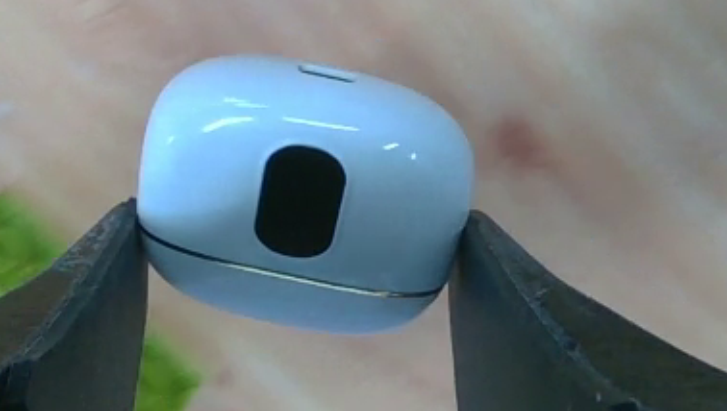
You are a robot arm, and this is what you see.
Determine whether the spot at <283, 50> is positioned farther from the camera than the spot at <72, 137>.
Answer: no
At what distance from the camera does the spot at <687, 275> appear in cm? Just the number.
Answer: 21.0
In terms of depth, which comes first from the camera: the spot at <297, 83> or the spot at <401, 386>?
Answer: spot at <297, 83>
